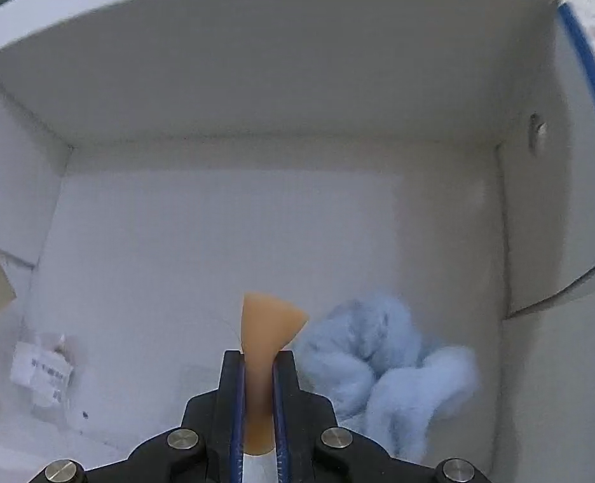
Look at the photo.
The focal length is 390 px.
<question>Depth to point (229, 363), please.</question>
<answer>11.0cm</answer>
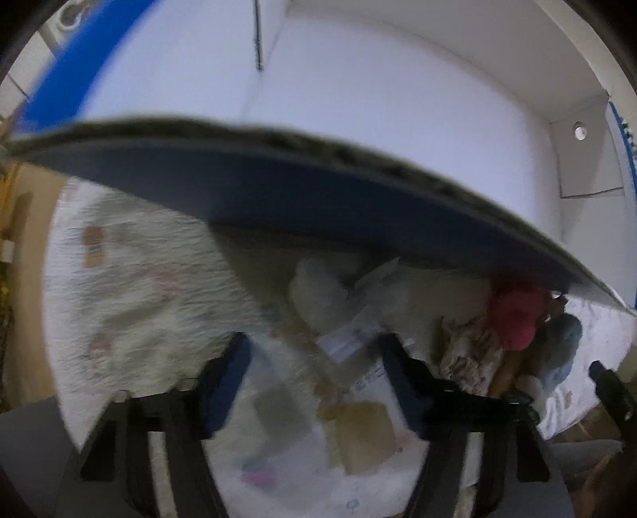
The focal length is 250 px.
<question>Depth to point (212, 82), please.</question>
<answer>12.1cm</answer>
